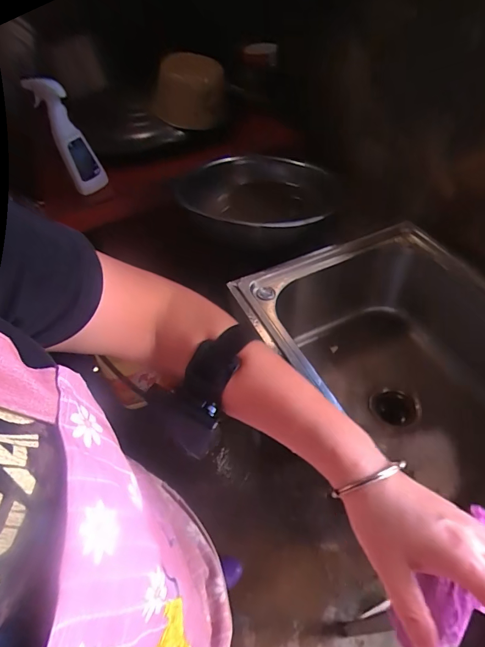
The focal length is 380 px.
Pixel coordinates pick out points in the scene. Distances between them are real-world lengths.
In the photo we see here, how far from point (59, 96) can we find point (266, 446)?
1136 mm

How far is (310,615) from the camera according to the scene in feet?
3.446

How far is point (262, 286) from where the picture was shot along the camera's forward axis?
780mm

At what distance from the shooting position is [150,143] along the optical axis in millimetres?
1100

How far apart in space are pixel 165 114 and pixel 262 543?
1357 mm

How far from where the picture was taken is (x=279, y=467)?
125.8 cm

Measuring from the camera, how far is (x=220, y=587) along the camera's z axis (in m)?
0.356

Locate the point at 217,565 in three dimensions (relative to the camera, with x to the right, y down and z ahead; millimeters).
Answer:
(-24, 235, 371)

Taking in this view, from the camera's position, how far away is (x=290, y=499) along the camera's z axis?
1.221 m

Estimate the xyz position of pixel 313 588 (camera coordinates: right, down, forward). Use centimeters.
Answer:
(20.2, 75.6, 109.1)

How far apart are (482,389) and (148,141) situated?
3.494 ft

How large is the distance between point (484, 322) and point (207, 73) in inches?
36.12

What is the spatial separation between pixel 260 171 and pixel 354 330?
505 mm

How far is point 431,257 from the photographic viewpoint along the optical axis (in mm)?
829

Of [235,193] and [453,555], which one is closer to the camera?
[453,555]

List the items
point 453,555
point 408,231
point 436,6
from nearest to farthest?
point 453,555
point 436,6
point 408,231

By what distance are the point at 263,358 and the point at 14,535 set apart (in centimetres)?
19.4

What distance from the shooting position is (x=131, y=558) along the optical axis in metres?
0.197

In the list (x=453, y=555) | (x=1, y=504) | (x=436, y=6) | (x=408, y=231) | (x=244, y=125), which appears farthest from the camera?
(x=244, y=125)

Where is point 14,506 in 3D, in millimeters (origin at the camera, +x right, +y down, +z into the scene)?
(-98, 79, 164)

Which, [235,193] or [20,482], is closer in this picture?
[20,482]

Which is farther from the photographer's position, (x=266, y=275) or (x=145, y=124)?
(x=145, y=124)

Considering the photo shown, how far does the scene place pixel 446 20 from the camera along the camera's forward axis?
0.685 metres
